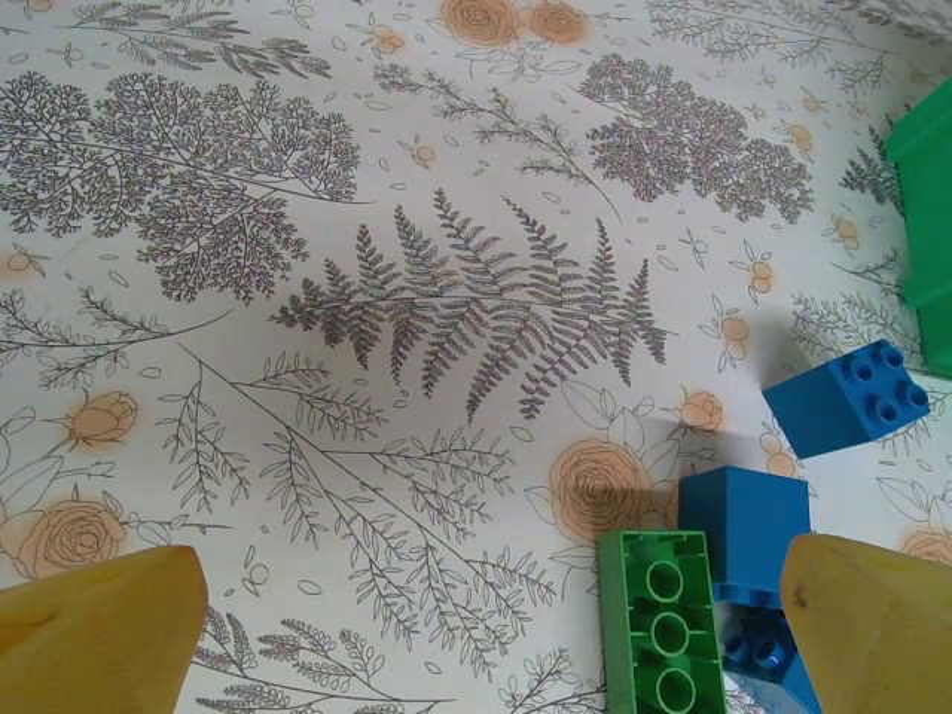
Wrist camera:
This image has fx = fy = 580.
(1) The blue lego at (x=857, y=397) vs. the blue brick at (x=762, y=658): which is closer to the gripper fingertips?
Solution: blue brick
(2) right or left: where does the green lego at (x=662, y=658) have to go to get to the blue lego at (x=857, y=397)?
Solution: right
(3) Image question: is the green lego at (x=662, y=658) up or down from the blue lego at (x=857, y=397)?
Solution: down
